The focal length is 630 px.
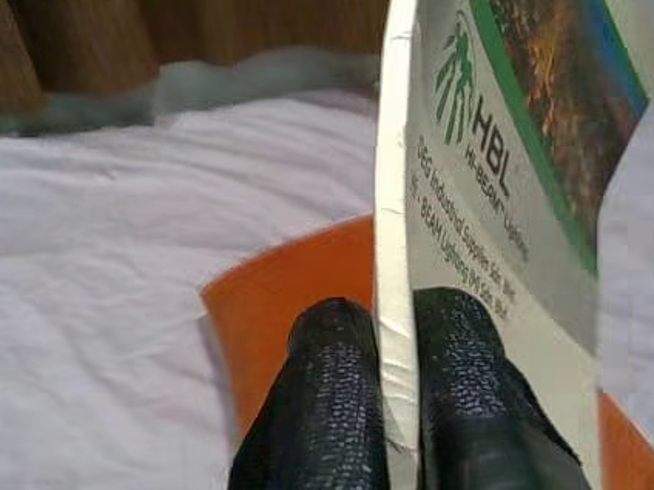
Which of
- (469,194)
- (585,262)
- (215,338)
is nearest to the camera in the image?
(469,194)

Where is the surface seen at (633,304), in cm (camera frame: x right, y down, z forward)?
(28.1, 5.5, 56.8)

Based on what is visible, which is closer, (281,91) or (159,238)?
(159,238)

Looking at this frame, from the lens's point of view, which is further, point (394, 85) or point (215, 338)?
point (215, 338)

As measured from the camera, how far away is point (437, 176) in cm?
12.4

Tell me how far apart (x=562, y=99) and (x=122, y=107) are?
883mm

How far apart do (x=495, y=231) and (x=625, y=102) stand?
11.9 cm

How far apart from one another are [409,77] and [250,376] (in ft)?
1.207

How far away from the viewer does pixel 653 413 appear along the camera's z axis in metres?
0.418

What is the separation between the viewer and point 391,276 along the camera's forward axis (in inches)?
3.12

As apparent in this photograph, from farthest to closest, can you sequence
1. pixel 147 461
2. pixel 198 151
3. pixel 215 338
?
pixel 198 151, pixel 215 338, pixel 147 461

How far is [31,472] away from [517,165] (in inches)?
16.99

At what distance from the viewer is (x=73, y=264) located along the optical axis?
0.673 m

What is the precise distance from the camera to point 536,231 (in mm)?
174

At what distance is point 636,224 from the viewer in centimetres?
67.4

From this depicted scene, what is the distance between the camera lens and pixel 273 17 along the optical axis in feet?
3.123

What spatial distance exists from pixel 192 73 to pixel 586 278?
86.9 cm

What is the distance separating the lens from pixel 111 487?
436mm

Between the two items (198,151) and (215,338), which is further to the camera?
(198,151)

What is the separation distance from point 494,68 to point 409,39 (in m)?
0.060

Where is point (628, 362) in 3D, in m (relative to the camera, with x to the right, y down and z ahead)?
(0.246, 0.096, 0.503)

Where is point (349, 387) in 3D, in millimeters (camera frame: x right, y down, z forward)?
(3, 16, 69)

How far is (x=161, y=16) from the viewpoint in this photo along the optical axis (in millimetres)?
926
